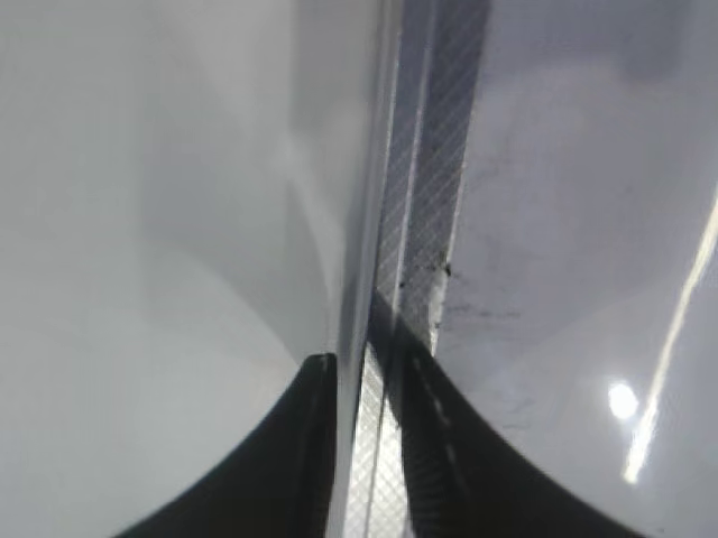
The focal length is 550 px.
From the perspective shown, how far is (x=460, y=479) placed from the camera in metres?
0.073

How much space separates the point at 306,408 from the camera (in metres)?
0.092

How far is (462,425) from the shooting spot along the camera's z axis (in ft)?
0.288

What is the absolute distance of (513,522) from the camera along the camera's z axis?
0.063m

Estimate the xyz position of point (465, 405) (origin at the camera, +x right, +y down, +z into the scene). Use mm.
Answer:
(18, 27, 95)

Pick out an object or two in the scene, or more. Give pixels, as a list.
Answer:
- silver frame rail (386,371)

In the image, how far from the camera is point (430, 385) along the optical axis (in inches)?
3.95

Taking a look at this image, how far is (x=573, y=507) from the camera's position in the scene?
67 mm

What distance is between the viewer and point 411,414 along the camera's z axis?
0.105 metres

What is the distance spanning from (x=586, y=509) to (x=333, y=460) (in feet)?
0.188

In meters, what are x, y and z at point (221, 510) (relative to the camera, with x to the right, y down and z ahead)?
(-0.016, 0.030, 0.065)

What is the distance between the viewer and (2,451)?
0.140 m
